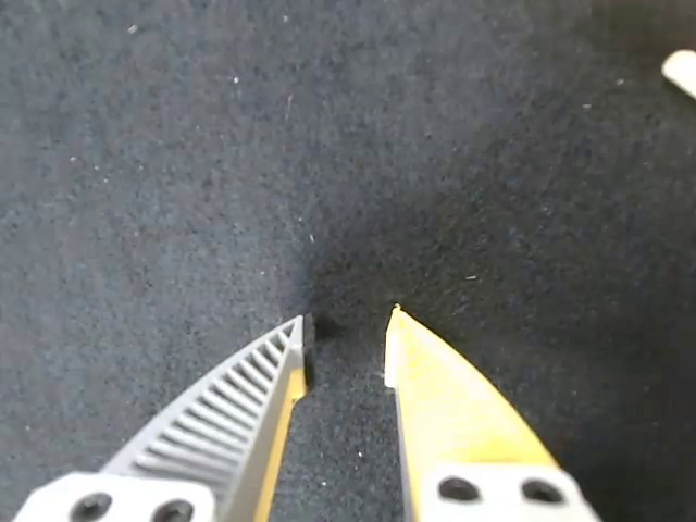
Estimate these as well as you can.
In this picture, how far from the camera is point (380, 168)?
=> Close to 112mm.
distance from camera to point (295, 51)?
=> Looks like 107mm.
Camera-to-point (645, 464) range?
=> Close to 125mm.
What is the depth value of point (272, 206)?
=> Maybe 117mm.
Can you measure point (645, 464) to point (272, 206)?
=> 114mm or so.
How far does point (536, 271) lie from the point of view of this shot?
=> Its depth is about 115mm.
